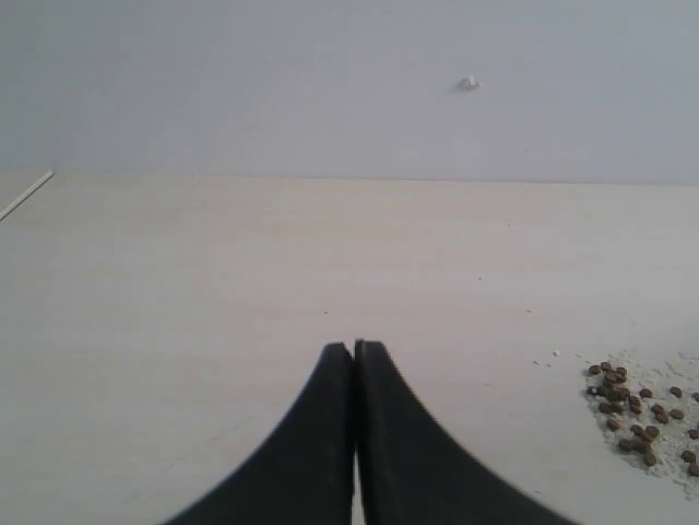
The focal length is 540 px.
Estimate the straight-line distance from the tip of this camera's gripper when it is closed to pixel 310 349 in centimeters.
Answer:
30.5

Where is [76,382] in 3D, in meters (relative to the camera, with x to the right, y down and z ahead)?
(-0.191, 0.101, 0.382)

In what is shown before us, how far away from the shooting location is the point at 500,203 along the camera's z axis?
0.658 metres

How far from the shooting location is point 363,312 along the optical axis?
1.513ft

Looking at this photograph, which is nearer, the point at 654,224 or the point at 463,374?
the point at 463,374

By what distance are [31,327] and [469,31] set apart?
1.727 feet

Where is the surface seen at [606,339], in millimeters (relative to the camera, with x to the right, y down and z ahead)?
(211, 82, 441)

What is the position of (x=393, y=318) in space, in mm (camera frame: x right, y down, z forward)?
(39, 68, 455)

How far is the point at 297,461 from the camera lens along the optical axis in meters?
0.073

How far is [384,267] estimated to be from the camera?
20.63 inches

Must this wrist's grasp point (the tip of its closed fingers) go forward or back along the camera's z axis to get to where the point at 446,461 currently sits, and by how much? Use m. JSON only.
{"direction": "back", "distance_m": 0.048}

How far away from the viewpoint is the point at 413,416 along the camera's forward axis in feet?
0.277

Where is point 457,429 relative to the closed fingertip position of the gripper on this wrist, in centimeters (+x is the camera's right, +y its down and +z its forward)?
(7.0, 9.4, 23.6)

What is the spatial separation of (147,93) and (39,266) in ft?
0.790

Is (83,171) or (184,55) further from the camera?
(83,171)

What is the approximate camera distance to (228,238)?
0.562m

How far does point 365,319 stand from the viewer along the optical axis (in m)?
0.452

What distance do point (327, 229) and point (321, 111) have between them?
0.161 metres

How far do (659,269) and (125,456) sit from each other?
50.1 cm

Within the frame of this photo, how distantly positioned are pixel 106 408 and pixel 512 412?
0.899 ft

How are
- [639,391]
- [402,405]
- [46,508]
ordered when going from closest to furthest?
1. [402,405]
2. [46,508]
3. [639,391]

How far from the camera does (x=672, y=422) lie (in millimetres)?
364

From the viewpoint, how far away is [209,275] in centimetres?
50.3

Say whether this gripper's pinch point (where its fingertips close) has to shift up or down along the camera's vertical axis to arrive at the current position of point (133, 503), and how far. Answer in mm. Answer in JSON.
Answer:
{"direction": "down", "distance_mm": 117}

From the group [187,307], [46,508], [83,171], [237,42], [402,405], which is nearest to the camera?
[402,405]

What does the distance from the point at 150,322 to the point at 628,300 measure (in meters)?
0.418

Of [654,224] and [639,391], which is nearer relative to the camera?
[639,391]
